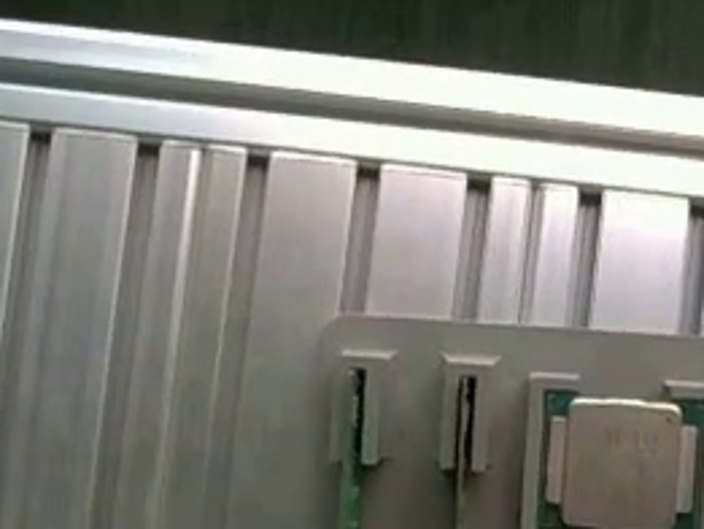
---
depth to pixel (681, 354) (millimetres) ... 358
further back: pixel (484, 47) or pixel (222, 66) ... pixel (484, 47)
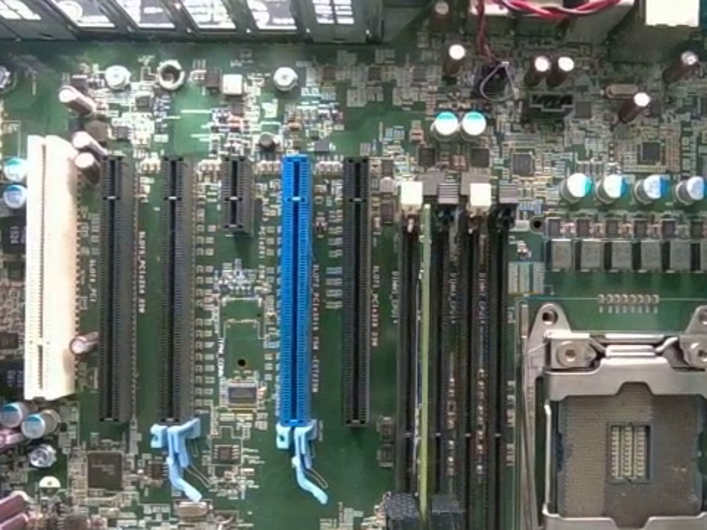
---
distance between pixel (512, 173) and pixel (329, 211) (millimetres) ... 65
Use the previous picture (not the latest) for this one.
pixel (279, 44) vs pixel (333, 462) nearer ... pixel (333, 462)
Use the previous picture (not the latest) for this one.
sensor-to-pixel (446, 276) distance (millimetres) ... 376
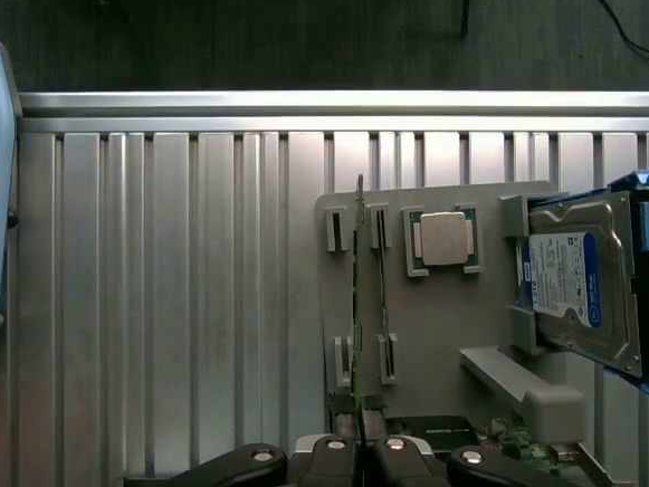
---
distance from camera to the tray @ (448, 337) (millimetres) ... 377
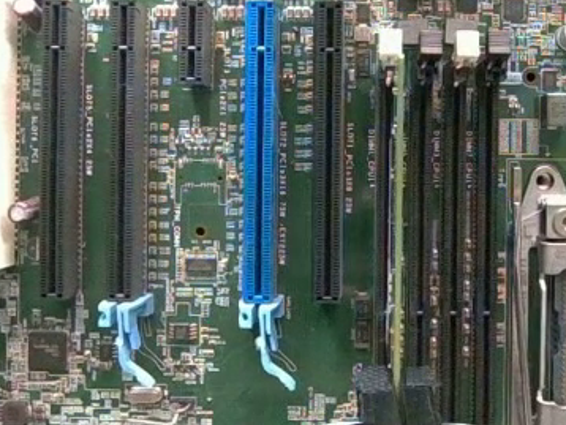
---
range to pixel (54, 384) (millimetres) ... 209
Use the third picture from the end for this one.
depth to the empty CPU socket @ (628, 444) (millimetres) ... 191
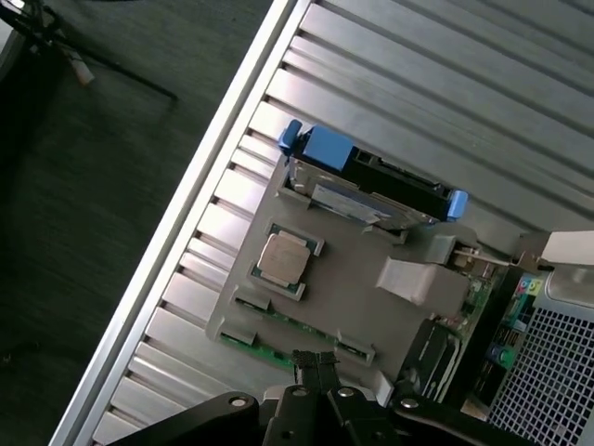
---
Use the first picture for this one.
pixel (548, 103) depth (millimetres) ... 380
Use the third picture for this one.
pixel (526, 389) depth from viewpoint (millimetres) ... 274
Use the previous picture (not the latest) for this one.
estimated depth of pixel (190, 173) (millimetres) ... 198
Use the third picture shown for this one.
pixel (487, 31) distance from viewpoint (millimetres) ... 1243
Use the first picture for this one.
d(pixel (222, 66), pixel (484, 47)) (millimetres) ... 890
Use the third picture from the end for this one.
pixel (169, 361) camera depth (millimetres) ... 387
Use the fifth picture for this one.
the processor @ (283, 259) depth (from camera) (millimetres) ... 355
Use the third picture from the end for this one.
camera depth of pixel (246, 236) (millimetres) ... 387
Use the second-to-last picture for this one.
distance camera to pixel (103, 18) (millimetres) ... 197
